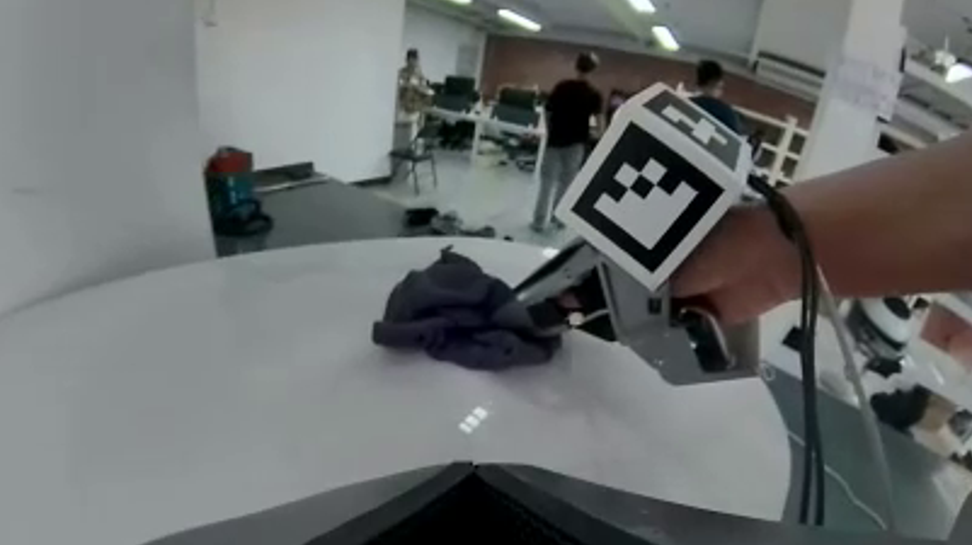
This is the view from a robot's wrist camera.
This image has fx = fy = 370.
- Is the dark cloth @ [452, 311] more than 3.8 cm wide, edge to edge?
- yes
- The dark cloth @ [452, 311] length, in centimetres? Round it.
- roughly 12 cm
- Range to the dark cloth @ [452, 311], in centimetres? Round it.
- roughly 27 cm
